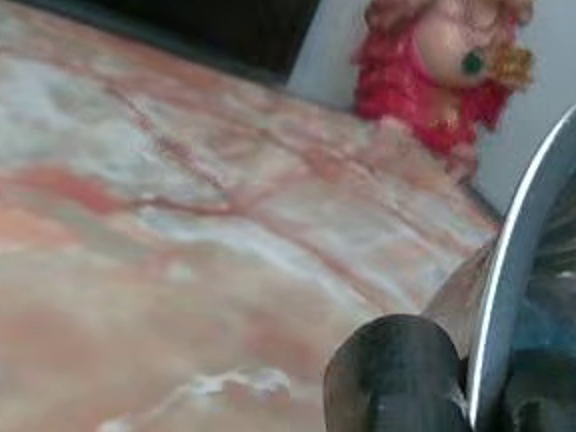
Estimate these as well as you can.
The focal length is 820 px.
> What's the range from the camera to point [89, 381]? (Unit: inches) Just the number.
13.8
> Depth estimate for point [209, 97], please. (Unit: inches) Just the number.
30.6
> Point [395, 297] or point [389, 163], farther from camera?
point [389, 163]
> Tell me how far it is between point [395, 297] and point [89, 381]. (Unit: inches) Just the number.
9.8
